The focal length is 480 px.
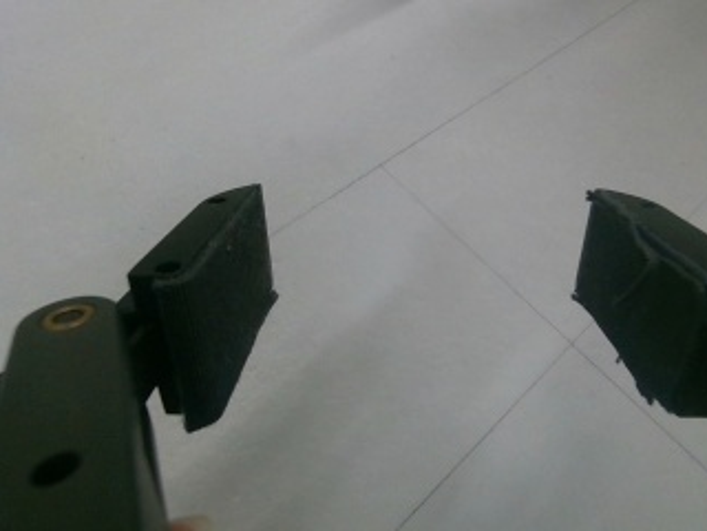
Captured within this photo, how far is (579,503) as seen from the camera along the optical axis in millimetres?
125

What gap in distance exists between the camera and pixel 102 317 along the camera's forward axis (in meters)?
0.076

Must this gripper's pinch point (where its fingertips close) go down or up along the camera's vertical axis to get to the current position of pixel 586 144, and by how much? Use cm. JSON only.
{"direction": "up", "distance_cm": 4.5}

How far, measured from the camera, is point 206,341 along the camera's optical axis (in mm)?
82

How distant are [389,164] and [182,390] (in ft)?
0.399

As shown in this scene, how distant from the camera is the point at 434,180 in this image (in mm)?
177

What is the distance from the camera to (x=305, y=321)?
0.150 m

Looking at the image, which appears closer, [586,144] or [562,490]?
[562,490]

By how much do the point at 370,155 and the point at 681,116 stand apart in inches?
5.52

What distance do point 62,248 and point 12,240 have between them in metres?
0.016

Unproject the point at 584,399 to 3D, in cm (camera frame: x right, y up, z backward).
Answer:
(7.0, -4.0, -13.9)

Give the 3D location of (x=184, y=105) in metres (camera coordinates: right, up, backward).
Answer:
(-0.065, 0.062, -0.192)

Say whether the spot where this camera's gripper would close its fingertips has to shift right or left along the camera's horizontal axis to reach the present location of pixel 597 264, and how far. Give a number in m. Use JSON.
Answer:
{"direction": "right", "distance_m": 0.041}

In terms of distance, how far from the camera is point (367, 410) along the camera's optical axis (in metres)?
0.137

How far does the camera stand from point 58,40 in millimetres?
207

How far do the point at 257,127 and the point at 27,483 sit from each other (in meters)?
0.155

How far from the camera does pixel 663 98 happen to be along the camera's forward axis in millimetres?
203

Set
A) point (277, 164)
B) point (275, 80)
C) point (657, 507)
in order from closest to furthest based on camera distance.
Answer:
point (657, 507) → point (277, 164) → point (275, 80)

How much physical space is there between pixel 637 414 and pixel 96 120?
0.696 ft

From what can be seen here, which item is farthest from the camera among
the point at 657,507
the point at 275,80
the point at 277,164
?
the point at 275,80

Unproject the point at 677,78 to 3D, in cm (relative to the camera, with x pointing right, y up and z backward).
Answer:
(15.1, 8.7, -21.0)

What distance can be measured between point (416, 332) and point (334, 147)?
0.260 feet

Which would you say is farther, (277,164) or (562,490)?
(277,164)

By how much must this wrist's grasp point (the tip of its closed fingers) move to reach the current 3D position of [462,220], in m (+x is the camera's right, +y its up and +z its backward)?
(0.026, 0.012, -0.062)

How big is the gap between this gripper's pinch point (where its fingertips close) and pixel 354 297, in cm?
5.1

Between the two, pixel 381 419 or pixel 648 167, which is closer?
pixel 381 419

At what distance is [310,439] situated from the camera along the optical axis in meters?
0.133
